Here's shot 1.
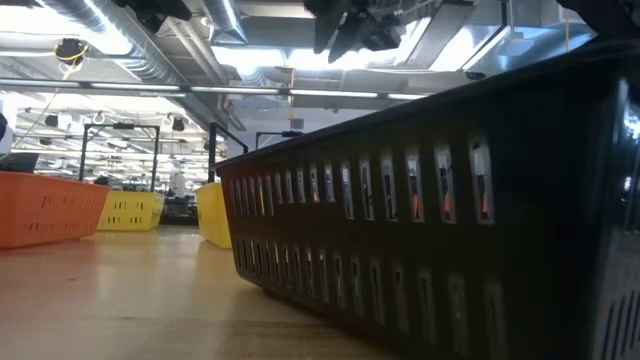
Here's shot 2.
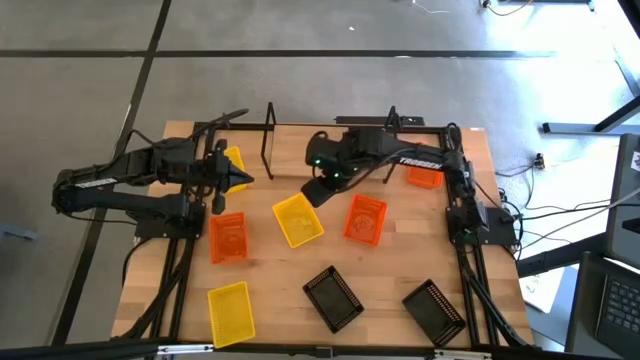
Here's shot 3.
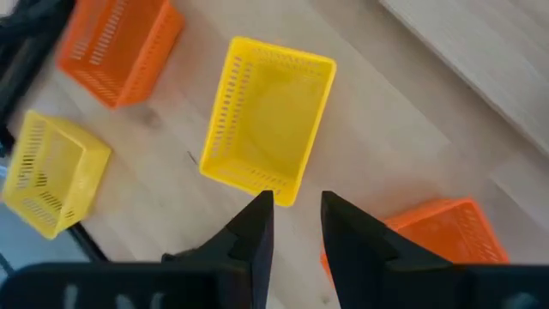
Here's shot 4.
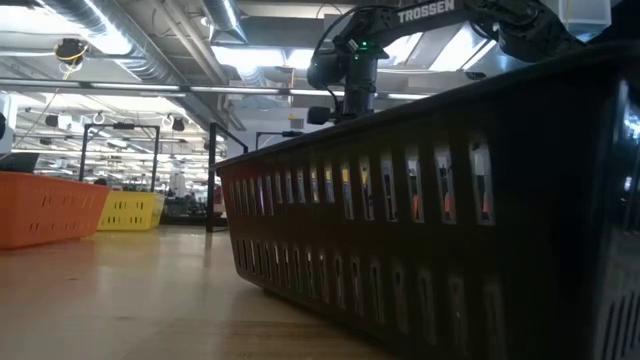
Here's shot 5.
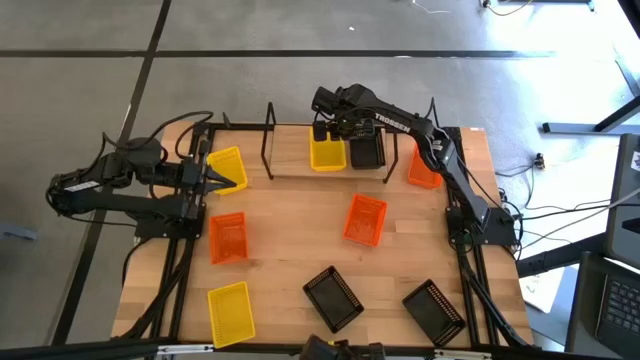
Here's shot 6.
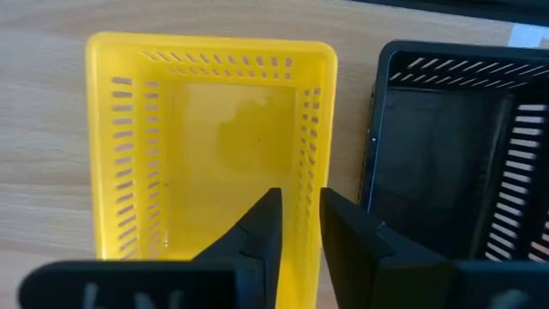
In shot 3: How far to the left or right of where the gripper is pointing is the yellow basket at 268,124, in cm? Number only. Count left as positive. 1.8
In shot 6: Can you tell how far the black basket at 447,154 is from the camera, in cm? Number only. 18.4
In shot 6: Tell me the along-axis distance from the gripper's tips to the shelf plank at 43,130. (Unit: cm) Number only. 9.7
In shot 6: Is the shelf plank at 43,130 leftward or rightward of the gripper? left
